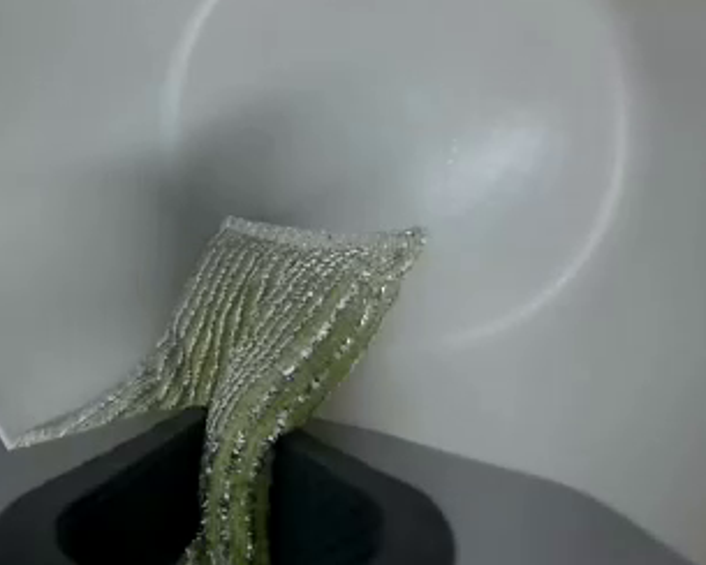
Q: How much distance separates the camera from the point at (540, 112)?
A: 4.6 inches
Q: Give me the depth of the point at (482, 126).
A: 4.7 inches
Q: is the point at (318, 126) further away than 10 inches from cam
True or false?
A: false
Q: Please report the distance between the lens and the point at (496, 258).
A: 5.1 inches
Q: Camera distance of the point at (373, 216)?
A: 5.1 inches
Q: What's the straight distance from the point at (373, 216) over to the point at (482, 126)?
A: 2.0 inches
